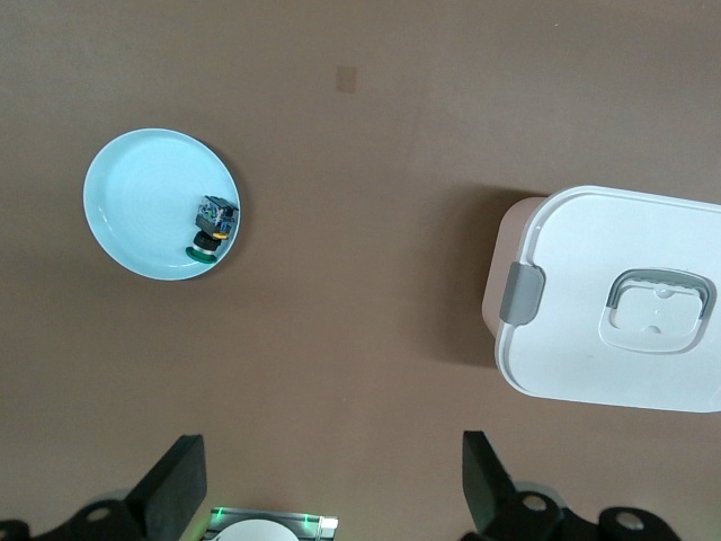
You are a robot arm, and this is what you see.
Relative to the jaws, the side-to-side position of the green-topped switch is 6.8 inches left.
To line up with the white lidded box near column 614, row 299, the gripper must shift right.
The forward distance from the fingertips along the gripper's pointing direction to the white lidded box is 11.9 inches.
